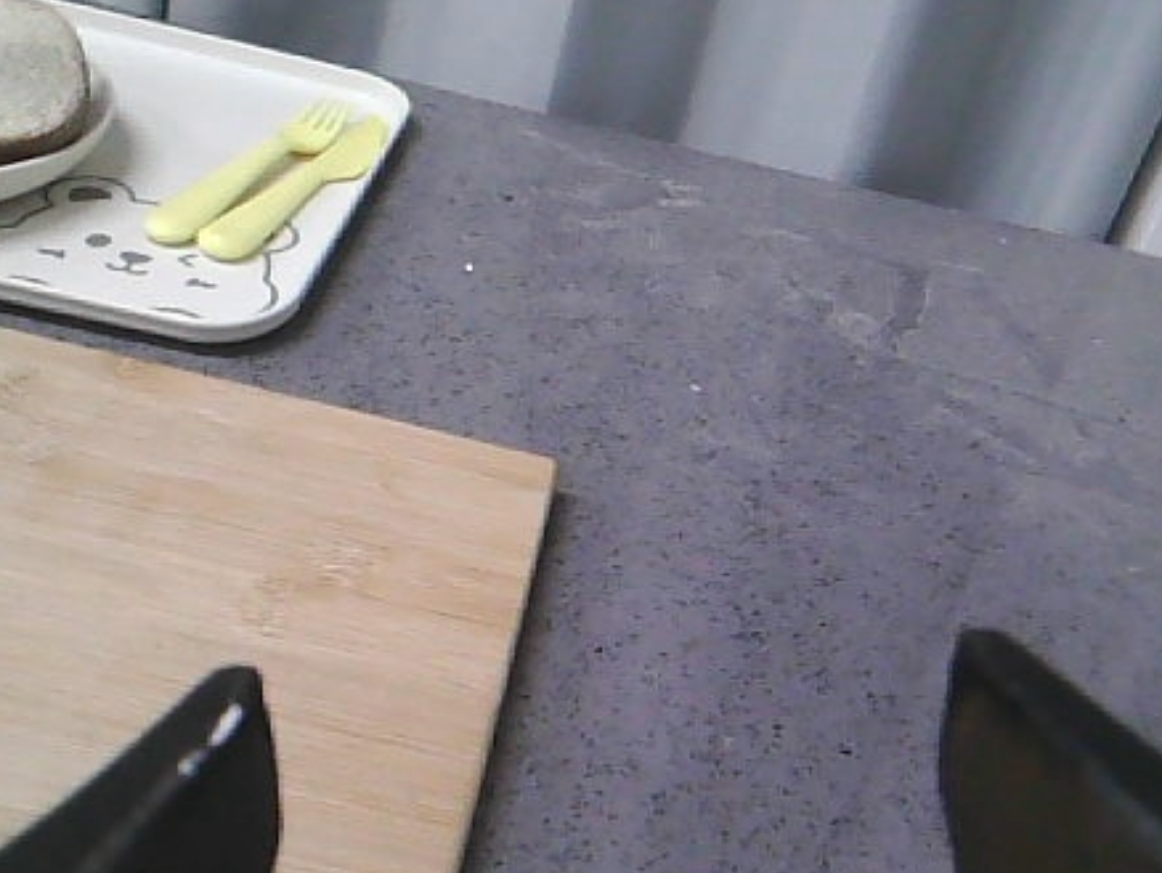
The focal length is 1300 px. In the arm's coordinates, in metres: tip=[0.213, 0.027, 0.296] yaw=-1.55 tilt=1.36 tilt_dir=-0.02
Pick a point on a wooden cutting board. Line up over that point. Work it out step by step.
Wooden cutting board: at (22, 532)
Spot straight below the gripper: below the picture
Gap right in the picture ~ -0.136 m
Gap up in the picture ~ 0.203 m
Picture right, in the arm's axes = (cos(yaw), sin(yaw)) = (cos(-1.55), sin(-1.55)) = (0.021, -1.000)
Picture up, in the arm's axes = (-sin(yaw), cos(yaw)) = (1.000, 0.021)
Move = gap right * picture right + gap up * picture up = -0.136 * (0.021, -1.000) + 0.203 * (1.000, 0.021) = (0.200, 0.140) m
Target = tip + move = (0.213, 0.027) + (0.200, 0.140) = (0.413, 0.167) m
Length of the move = sqrt(0.200**2 + 0.140**2) = 0.244 m
Lined up already (within 0.02 m)? 0.244 >= 0.02, so no
